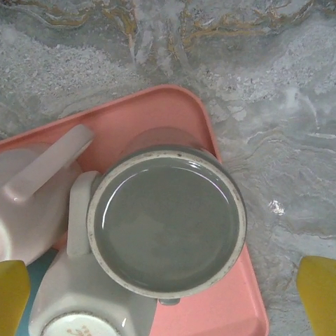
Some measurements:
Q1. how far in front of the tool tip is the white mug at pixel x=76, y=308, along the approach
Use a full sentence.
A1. Along the gripper's pointing direction, the white mug at pixel x=76, y=308 lies ahead of the fingertips by 1.0 inches.

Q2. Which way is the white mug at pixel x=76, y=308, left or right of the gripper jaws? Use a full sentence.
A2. To reach the white mug at pixel x=76, y=308, the hand has to go left.

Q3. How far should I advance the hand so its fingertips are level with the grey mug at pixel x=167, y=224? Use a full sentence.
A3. Only counting the approach direction, the grey mug at pixel x=167, y=224 is forward of the fingertip plane by 1.4 inches.

